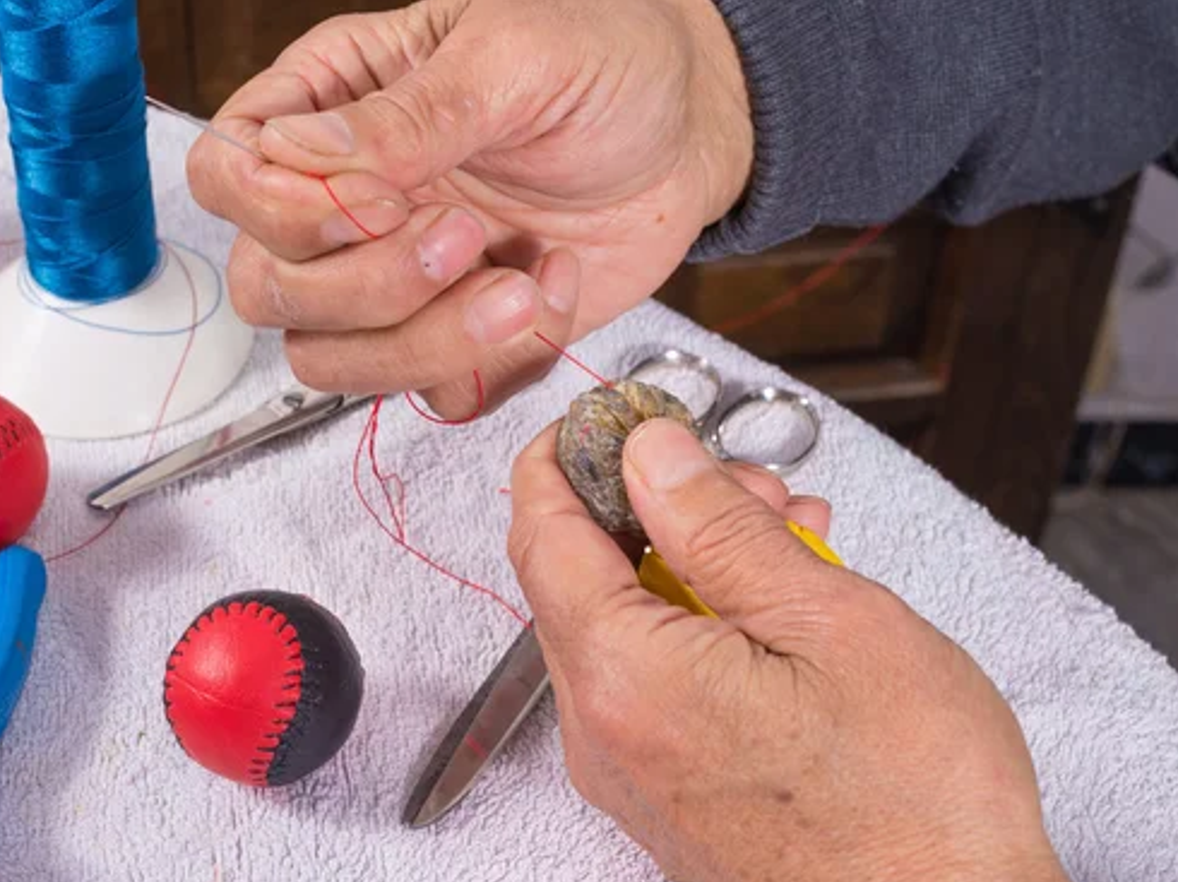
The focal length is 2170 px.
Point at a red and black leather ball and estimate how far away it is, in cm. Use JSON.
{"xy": [263, 688], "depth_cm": 51.8}
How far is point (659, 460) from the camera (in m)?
0.519
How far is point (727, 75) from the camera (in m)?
0.646
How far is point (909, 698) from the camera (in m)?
0.487
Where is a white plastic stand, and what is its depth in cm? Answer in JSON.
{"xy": [104, 349], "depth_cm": 63.5}
